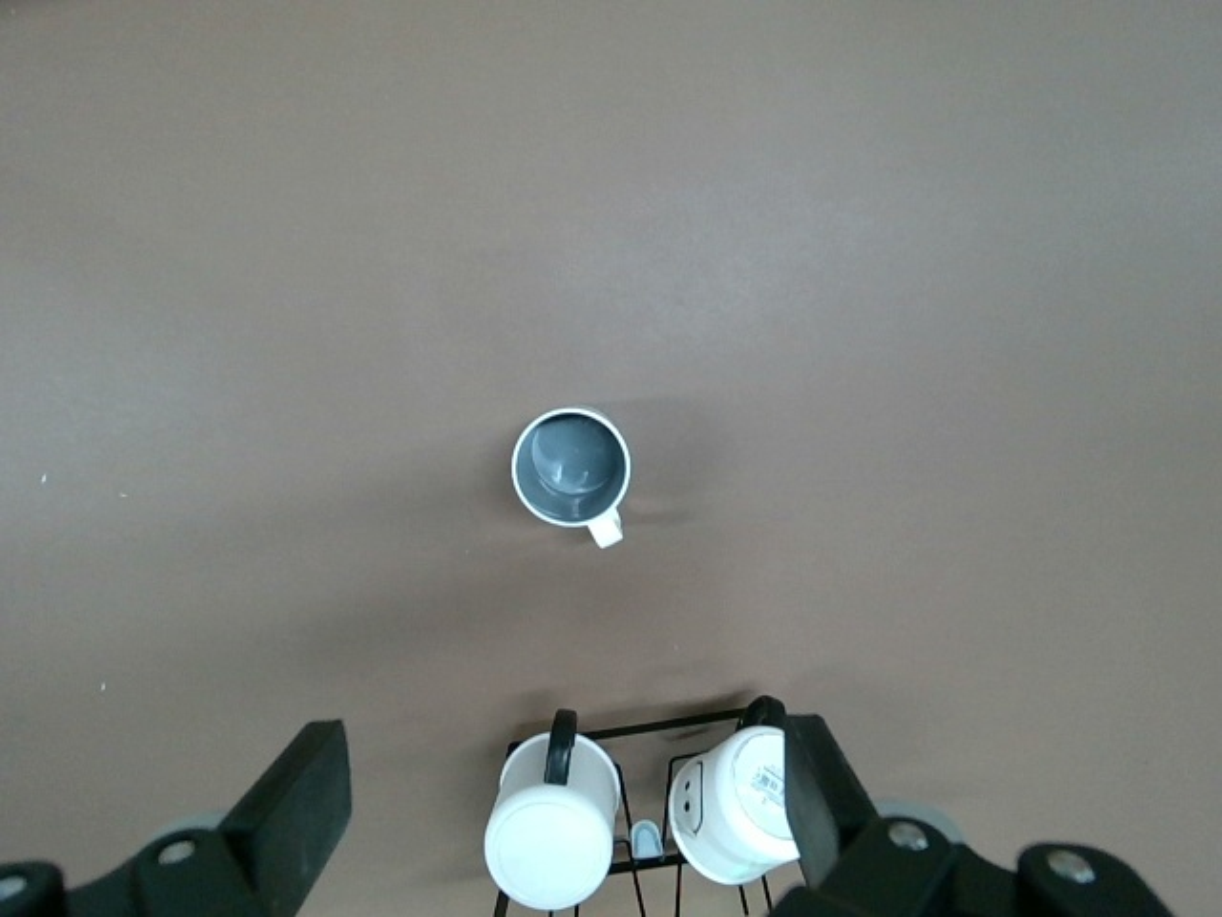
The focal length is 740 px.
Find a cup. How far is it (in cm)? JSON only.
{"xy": [569, 467], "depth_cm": 59.8}
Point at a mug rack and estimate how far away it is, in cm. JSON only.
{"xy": [676, 725], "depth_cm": 63.0}
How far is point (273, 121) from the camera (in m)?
0.567
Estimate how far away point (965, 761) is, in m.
0.635
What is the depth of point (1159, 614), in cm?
61.7
